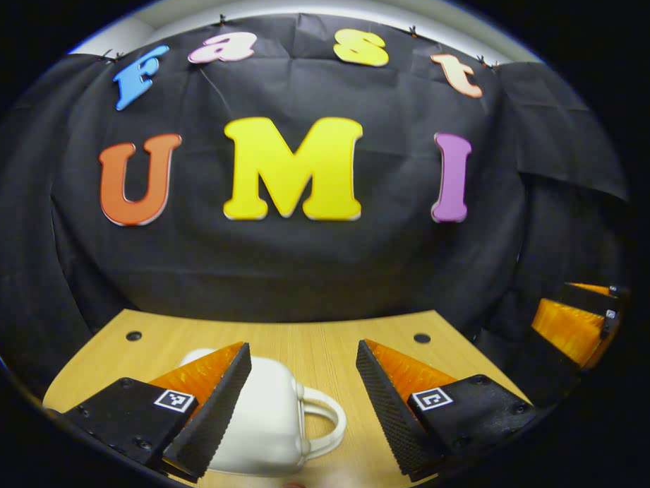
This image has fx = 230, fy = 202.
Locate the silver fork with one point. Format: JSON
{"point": null}
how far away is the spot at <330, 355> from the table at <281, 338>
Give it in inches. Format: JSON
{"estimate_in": 6}
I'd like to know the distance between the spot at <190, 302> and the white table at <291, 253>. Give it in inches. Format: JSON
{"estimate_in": null}
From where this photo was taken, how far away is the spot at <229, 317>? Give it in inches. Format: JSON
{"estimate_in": 21}
